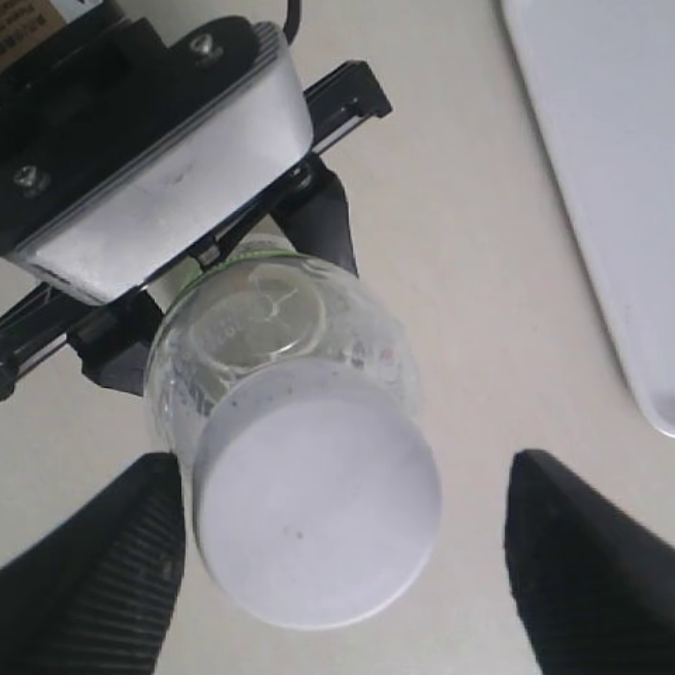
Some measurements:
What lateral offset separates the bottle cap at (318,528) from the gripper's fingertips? Left by 0.2 in.
